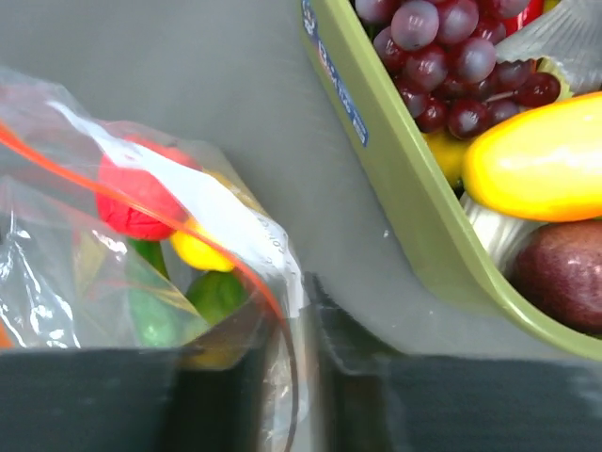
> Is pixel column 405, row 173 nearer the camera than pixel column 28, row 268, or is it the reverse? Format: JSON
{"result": "pixel column 405, row 173"}
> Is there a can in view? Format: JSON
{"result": false}
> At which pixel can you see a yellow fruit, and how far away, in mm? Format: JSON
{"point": [537, 160], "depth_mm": 162}
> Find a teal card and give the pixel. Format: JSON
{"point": null}
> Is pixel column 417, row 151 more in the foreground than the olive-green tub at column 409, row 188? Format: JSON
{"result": true}
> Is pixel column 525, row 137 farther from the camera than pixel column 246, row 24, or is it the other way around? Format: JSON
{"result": "pixel column 246, row 24"}
